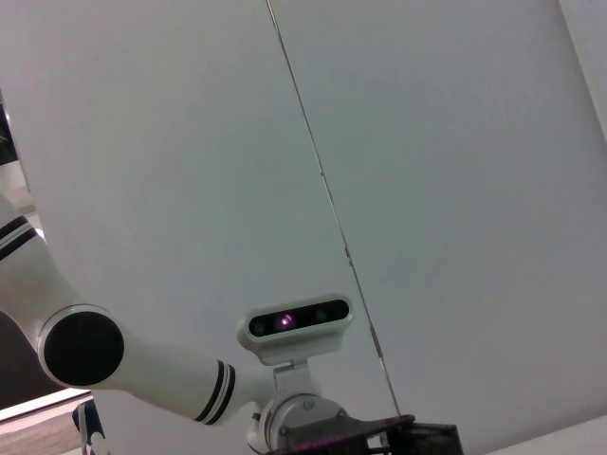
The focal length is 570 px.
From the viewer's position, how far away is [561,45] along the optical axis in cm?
80.9

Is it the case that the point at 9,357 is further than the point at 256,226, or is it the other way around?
the point at 9,357

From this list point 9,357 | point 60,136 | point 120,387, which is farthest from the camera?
point 9,357

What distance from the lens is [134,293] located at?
771 millimetres

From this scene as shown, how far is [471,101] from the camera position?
804mm

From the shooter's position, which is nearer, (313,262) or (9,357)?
(313,262)

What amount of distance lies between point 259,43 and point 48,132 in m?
0.307

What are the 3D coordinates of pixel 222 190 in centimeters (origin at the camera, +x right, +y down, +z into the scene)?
(-12.0, -5.3, 78.3)

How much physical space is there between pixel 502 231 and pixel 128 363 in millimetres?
552

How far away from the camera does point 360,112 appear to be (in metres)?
0.797

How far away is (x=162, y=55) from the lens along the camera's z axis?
78.4 cm

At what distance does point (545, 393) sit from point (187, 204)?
1.818 feet

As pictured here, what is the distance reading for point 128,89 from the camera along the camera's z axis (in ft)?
2.561

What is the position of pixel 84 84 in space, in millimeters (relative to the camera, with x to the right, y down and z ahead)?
(-302, -194, 778)

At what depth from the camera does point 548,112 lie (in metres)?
0.807

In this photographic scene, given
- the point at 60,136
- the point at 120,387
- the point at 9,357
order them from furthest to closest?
the point at 9,357, the point at 60,136, the point at 120,387

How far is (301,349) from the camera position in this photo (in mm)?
463

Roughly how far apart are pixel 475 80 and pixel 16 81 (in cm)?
62.3

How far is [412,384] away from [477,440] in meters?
0.116

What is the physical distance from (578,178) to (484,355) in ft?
0.913

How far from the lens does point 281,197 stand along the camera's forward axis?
0.787 metres

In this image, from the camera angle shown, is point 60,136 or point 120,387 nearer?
point 120,387

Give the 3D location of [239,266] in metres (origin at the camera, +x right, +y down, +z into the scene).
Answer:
(-0.096, 0.052, 0.780)
